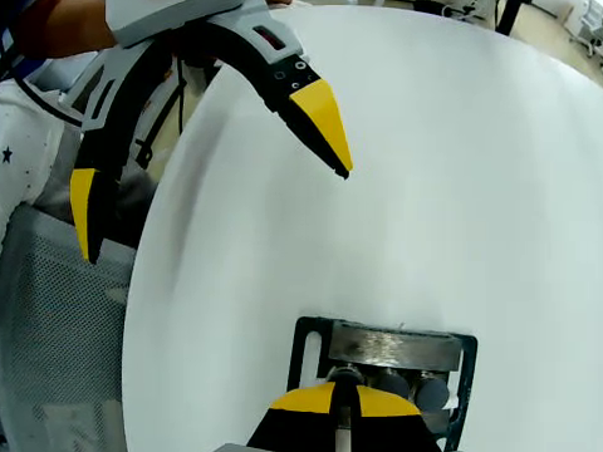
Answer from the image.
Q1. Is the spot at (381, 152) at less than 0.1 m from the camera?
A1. no

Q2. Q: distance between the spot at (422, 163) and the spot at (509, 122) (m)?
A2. 0.141 m

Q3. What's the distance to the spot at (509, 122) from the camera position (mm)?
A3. 221 mm

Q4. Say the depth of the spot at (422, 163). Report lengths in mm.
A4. 220 mm

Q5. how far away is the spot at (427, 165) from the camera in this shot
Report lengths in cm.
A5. 21.9 cm

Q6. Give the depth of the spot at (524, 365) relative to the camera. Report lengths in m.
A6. 0.140 m

